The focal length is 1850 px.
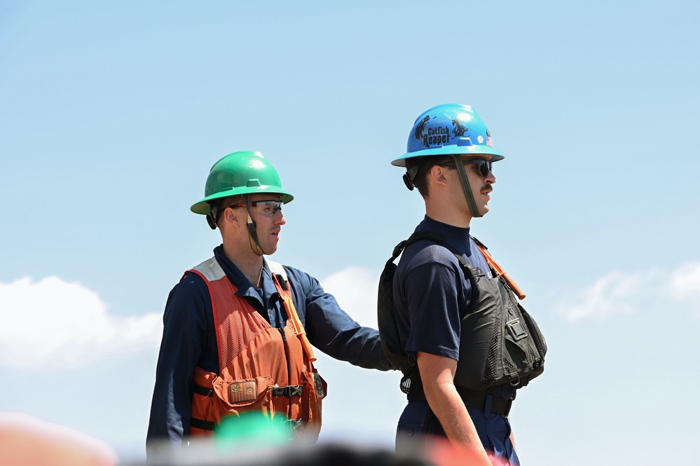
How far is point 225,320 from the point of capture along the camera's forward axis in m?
10.5

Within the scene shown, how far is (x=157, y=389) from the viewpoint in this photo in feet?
33.5

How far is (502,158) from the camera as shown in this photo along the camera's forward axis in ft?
31.0

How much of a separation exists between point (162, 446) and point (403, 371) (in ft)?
22.3

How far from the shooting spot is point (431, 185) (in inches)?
354

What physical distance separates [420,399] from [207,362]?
240 centimetres

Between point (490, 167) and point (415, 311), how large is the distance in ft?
4.11

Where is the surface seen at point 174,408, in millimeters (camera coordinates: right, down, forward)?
(-959, 955, 10094)

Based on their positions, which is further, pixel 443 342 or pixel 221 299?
pixel 221 299

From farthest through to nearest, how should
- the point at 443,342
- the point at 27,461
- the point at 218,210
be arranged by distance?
the point at 218,210, the point at 443,342, the point at 27,461

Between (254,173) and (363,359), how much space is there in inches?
53.1

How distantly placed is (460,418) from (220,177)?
4212 mm

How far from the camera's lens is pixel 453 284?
26.9 ft

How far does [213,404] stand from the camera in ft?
33.8

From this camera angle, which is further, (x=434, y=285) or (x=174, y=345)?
(x=174, y=345)

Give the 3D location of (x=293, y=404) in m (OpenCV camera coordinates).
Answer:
(-0.32, 0.97, 10.50)

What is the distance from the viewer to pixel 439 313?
8.02 meters

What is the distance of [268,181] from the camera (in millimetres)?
11602

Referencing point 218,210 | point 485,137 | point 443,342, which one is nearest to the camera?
point 443,342

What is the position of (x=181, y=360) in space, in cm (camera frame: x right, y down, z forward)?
(-93, 70, 1023)

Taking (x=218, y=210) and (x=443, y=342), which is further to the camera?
(x=218, y=210)

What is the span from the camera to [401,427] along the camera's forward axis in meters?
8.49

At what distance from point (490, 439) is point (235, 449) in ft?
21.8
